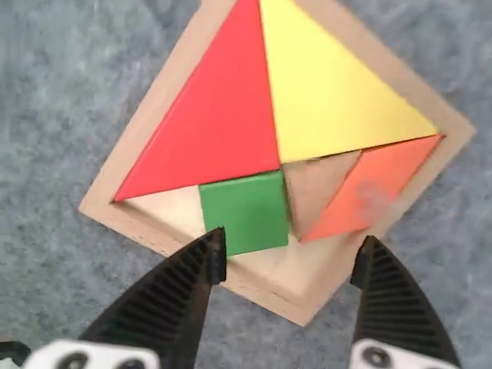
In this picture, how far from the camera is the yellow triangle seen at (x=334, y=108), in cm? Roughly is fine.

15 cm

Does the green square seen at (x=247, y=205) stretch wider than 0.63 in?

yep

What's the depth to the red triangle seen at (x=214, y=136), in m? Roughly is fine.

0.15 m

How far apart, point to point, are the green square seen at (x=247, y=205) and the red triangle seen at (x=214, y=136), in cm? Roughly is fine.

4 cm

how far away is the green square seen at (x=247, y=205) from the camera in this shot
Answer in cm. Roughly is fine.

16 cm

